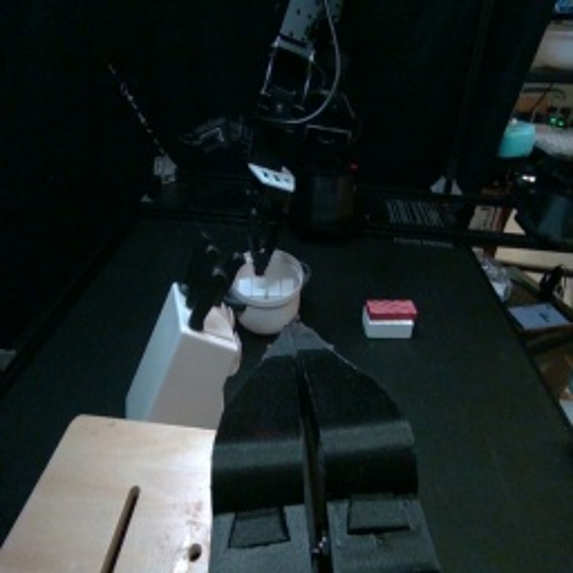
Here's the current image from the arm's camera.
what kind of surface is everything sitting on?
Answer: it's all on a dark, flat tabletop.
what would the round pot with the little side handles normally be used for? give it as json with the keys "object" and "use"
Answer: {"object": "pot", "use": "cooking or holding food"}
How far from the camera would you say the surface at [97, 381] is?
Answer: Approximately 19.5 inches.
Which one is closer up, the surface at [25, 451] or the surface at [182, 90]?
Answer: The nearer one is the surface at [25, 451].
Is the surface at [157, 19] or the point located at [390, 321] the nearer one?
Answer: The point located at [390, 321] is closer.
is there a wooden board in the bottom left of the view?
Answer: yes, there's a light wooden board down there.
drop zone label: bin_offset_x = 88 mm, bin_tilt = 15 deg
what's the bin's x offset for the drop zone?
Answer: 88 mm
